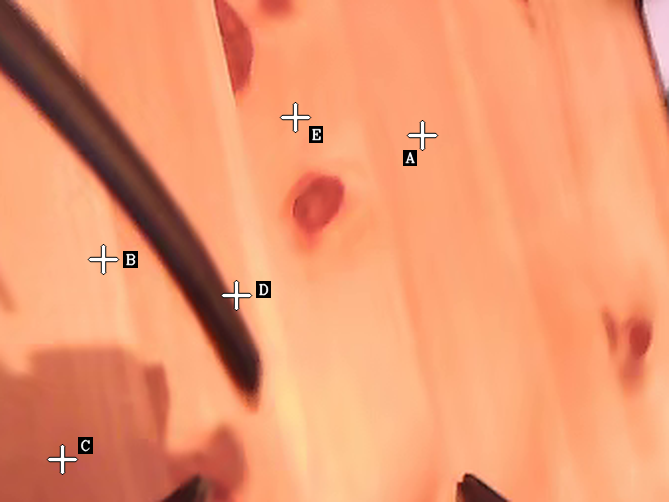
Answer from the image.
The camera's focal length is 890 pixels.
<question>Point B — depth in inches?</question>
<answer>It's about 9.7 inches away.</answer>
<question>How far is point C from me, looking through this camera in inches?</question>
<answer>Somewhere near 9.0 inches.</answer>
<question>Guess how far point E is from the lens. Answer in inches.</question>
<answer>I'd say 11.5 inches.</answer>
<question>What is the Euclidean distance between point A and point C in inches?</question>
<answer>Around 6.6 inches, point to point.</answer>
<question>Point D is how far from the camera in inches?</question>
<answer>Close to 10.5 inches.</answer>
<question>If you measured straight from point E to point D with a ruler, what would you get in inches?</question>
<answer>Close to 2.5 inches.</answer>
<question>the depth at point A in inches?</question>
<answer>The camera is 12.6 inches from point A.</answer>
